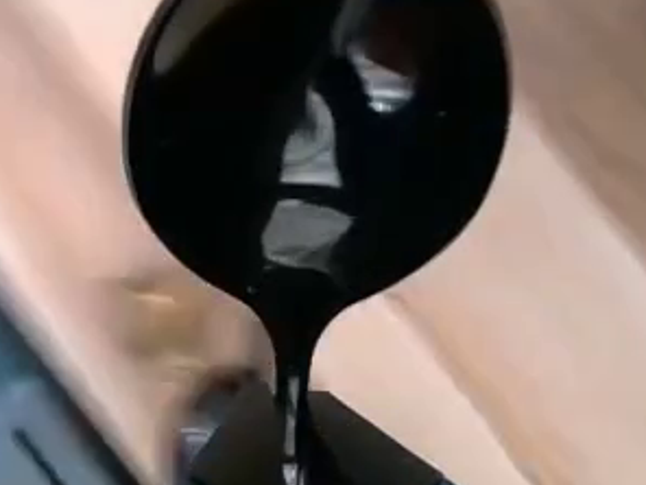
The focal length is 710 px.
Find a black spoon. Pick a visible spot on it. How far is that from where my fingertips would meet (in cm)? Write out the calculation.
Where the fingertips would meet: at (307, 415), depth: about 10.9 cm
Black spoon: at (319, 110), depth: about 9.1 cm
Forward = object depth - fingertip depth = 9.1 - 10.9 = -1.8 cm
Right of the fingertips: about 0.0 cm
Down from the fingertips: about -4.2 cm
Distance = sqrt(forward^2 + right^2 + down^2) = sqrt((-1.8)^2 + 0.0^2 + (-4.2)^2) = 4.6 cm
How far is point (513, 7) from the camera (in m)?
0.14
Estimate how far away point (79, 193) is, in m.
0.23
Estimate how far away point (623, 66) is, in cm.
13.3
